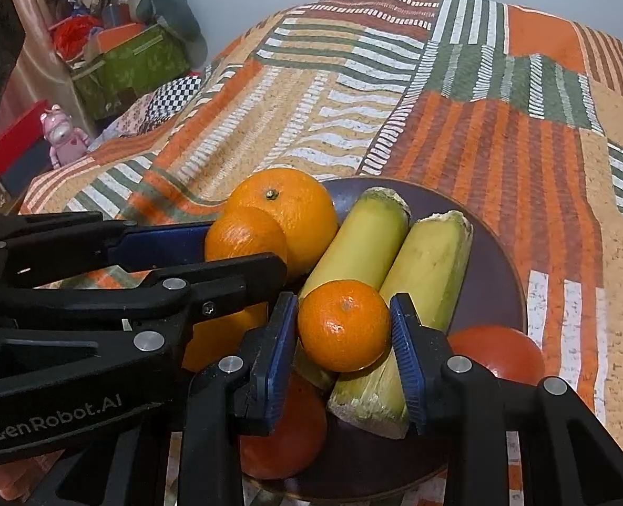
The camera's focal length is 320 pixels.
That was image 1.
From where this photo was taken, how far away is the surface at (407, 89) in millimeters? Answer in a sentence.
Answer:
Seen from the camera, the surface at (407, 89) lies at a depth of 285 millimeters.
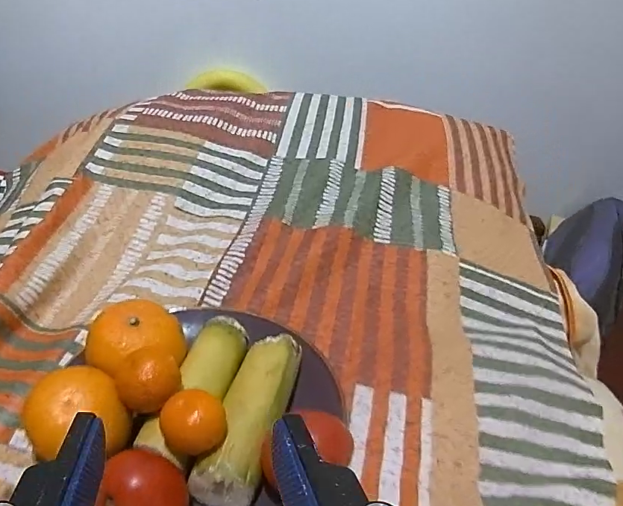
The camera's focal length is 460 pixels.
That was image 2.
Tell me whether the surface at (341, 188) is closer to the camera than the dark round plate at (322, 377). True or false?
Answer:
false
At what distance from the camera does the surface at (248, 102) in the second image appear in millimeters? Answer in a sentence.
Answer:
From where the picture was taken, the surface at (248, 102) in the second image is about 603 millimeters away.
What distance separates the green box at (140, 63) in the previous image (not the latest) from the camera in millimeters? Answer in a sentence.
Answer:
By my estimate, the green box at (140, 63) in the previous image (not the latest) is 1086 millimeters from the camera.
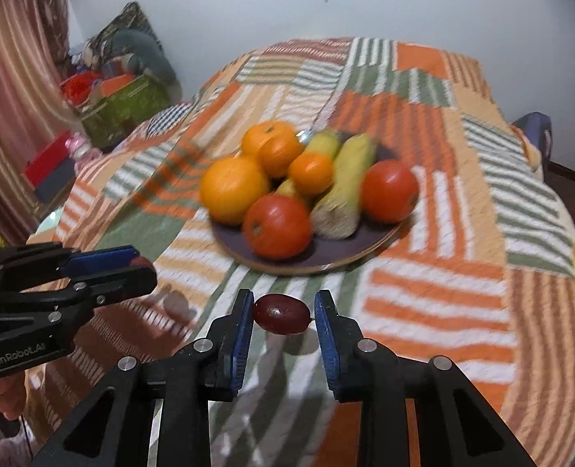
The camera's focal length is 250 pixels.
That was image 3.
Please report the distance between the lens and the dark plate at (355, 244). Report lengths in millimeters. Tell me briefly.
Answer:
The dark plate at (355, 244) sits 181 millimeters from the camera.
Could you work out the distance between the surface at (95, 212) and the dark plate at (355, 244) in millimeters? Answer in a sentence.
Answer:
The distance from the surface at (95, 212) to the dark plate at (355, 244) is 358 millimeters.
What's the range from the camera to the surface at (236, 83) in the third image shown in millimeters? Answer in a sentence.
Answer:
The z-distance from the camera to the surface at (236, 83) in the third image shown is 411 millimeters.
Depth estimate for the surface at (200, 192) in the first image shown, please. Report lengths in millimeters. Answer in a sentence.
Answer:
The surface at (200, 192) in the first image shown sits 279 millimeters from the camera.
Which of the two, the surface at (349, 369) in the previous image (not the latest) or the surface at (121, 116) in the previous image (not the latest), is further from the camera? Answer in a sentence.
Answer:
Looking at the surface at (349, 369) in the previous image (not the latest) and the surface at (121, 116) in the previous image (not the latest), the one further back is the surface at (121, 116) in the previous image (not the latest).
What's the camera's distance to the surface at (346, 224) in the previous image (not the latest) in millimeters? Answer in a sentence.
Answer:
The surface at (346, 224) in the previous image (not the latest) is at a depth of 446 millimeters.
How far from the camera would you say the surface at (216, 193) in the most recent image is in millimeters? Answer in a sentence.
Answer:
Seen from the camera, the surface at (216, 193) in the most recent image lies at a depth of 204 millimeters.
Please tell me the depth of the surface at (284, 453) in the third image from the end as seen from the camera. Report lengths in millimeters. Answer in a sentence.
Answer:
The distance from the camera to the surface at (284, 453) in the third image from the end comes out to 102 millimeters.
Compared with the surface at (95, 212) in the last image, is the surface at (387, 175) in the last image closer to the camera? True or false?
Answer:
true
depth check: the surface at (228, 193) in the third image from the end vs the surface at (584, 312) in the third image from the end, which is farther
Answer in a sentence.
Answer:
Of the surface at (228, 193) in the third image from the end and the surface at (584, 312) in the third image from the end, the one farther from the camera is the surface at (228, 193) in the third image from the end.
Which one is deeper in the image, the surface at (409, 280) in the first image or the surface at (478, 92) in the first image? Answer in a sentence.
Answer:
Checking the surface at (478, 92) in the first image against the surface at (409, 280) in the first image, the farther from the camera turns out to be the surface at (478, 92) in the first image.
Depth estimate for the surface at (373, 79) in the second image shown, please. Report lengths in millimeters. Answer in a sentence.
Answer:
The picture puts the surface at (373, 79) in the second image shown at a depth of 1246 millimeters.
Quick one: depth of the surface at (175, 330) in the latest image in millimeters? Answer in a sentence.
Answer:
The depth at the surface at (175, 330) in the latest image is 164 millimeters.
